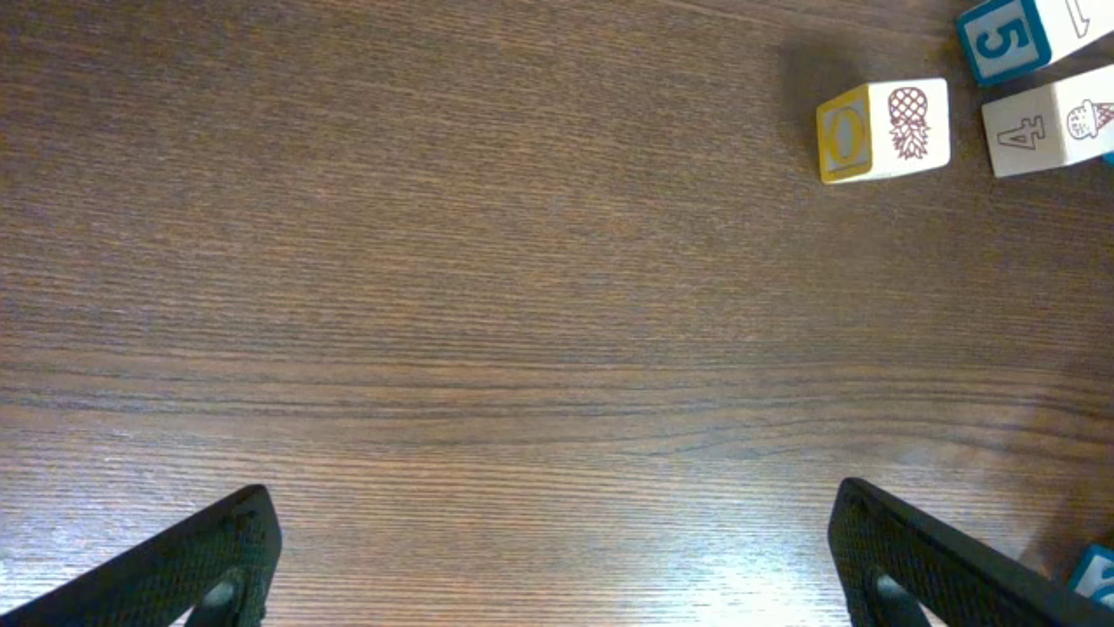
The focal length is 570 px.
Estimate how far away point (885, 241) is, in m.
0.228
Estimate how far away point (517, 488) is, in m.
0.213
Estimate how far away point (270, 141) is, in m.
0.191
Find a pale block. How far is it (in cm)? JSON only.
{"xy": [883, 129], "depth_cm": 19.0}
